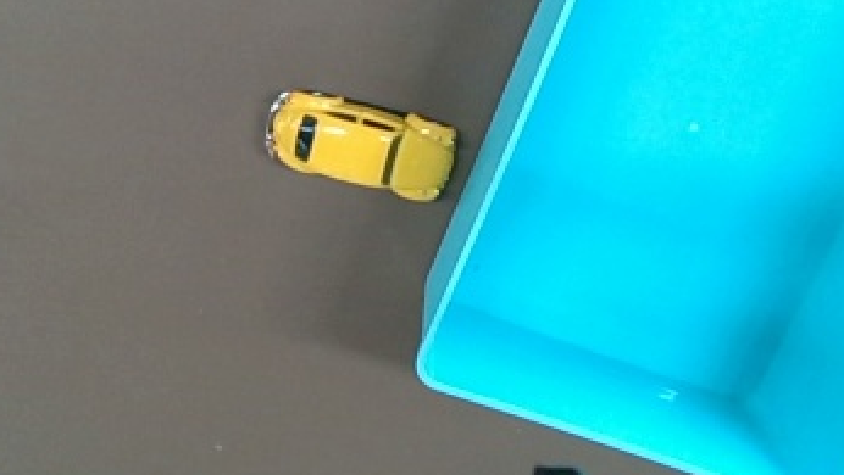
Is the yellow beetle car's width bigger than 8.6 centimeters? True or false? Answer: False.
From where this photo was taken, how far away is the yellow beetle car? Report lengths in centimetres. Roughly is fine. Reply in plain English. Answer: Roughly 53 centimeters from the viewpoint.
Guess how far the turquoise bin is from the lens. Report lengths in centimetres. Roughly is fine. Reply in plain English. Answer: 54 centimeters.
